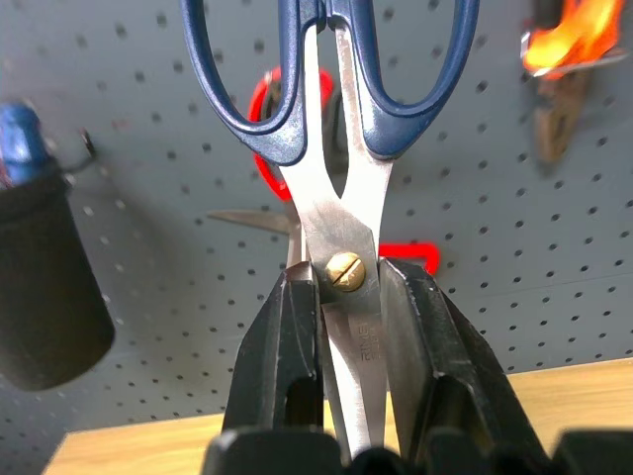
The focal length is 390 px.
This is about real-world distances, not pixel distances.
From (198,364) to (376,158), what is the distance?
320 mm

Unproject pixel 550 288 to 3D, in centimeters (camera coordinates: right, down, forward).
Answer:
(18.1, 3.8, 29.7)

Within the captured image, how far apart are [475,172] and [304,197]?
188mm

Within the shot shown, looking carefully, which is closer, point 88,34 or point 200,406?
point 88,34

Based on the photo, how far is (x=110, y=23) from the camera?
21.6cm

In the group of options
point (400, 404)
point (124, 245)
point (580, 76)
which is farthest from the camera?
point (124, 245)

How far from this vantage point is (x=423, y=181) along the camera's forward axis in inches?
10.00

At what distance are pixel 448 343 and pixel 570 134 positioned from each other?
20.9cm

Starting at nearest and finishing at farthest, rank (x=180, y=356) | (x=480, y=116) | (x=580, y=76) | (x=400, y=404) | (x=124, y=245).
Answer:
(x=400, y=404)
(x=580, y=76)
(x=480, y=116)
(x=124, y=245)
(x=180, y=356)

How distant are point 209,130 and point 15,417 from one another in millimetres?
405

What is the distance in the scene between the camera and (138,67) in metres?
0.23

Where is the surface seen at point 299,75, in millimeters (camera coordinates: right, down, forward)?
(-4, -41, 97)

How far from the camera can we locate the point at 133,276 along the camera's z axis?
0.31 m

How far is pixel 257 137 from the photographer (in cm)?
9.9

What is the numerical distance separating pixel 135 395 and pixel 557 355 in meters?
0.40

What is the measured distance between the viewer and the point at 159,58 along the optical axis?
0.736 feet

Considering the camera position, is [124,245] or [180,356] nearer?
[124,245]

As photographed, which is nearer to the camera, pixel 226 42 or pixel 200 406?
pixel 226 42

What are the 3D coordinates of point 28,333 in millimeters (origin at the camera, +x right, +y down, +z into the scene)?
(-161, 54, 217)

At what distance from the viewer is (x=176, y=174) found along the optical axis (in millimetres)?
260

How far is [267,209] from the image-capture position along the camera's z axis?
0.880 ft

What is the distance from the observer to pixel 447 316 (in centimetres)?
7.6

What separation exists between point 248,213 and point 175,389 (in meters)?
0.22
